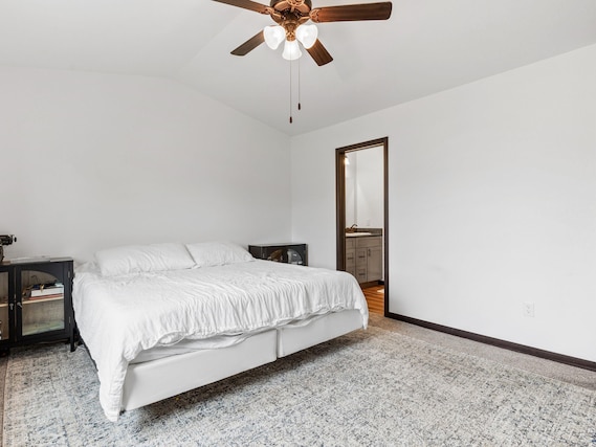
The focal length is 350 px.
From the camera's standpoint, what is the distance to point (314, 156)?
4844 millimetres

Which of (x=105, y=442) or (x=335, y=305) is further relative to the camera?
(x=335, y=305)

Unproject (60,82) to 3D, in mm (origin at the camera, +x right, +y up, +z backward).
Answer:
(-2329, 1385, -3309)

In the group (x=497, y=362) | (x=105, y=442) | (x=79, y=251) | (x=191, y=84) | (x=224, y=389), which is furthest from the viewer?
(x=191, y=84)

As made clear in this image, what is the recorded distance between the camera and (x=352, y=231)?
5.84 metres

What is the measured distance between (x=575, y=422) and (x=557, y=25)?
8.08ft

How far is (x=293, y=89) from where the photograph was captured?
3.78m

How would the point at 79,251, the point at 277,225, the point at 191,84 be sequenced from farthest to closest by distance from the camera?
the point at 277,225, the point at 191,84, the point at 79,251

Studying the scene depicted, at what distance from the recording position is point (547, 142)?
276 cm

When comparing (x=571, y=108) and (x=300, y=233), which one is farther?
(x=300, y=233)

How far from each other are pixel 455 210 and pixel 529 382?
152 cm

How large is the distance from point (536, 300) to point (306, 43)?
2.63 metres

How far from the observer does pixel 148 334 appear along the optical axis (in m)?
1.78

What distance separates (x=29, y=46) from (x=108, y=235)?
5.90 ft

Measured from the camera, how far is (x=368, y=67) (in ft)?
10.5

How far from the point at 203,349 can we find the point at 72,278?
1673 millimetres

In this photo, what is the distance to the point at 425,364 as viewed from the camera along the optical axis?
266 centimetres

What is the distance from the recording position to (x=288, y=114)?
4.39 meters

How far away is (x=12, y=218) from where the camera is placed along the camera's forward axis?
3081 mm

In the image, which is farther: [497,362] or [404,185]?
[404,185]

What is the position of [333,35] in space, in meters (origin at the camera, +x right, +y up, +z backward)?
(0.29, 1.54, -2.84)

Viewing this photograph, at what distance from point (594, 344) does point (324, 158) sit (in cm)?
327

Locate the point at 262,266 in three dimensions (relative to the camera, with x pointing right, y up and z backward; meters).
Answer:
(-0.36, -0.43, -3.47)
